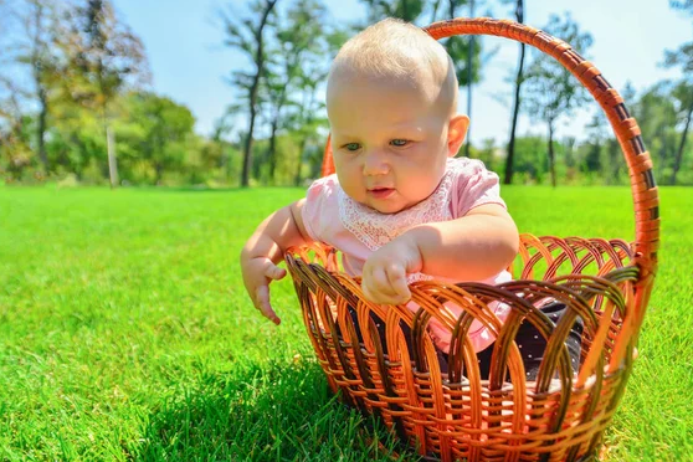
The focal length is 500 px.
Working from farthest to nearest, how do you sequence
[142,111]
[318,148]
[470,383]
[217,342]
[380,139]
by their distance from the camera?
[142,111] > [318,148] > [217,342] > [380,139] > [470,383]

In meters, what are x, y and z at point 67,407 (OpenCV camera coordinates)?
(-0.82, 0.52, 1.48)

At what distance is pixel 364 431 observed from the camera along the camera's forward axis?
1247 millimetres

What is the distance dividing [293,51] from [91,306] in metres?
21.9

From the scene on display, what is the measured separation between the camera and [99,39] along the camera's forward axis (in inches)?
755

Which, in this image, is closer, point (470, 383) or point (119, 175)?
point (470, 383)

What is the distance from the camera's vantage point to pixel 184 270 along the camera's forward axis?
3.32 metres

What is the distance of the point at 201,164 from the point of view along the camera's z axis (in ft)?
128

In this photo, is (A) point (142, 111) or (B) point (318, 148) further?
(A) point (142, 111)

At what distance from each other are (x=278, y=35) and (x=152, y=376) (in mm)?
22400

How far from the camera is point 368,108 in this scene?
1.17 metres

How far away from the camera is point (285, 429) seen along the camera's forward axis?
1.26 m

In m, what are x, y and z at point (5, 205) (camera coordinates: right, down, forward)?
(-6.72, -0.50, 9.92)

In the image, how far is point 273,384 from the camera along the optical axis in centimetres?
150

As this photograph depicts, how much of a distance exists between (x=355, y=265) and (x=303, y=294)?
0.95 ft

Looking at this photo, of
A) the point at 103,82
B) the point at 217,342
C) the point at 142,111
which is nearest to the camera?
the point at 217,342

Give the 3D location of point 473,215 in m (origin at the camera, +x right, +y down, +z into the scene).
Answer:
(0.29, -0.04, 1.14)

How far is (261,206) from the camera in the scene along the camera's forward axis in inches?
324

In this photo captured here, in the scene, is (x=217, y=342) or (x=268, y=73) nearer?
(x=217, y=342)

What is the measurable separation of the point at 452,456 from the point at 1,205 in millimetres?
11325

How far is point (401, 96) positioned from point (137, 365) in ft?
4.29

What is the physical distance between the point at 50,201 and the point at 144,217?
532 cm

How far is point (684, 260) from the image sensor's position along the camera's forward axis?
290cm
